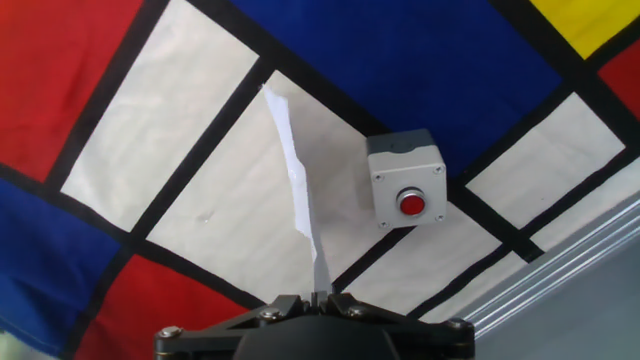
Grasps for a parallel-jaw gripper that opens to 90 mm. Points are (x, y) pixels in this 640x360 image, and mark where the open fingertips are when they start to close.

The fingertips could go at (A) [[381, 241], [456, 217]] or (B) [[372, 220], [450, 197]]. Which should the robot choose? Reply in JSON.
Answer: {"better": "B", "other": "misses"}

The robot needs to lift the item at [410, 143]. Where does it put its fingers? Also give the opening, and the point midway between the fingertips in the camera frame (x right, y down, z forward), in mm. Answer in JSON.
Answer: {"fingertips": [[365, 194], [450, 182]], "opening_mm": 90, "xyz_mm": [89, 13, 477]}

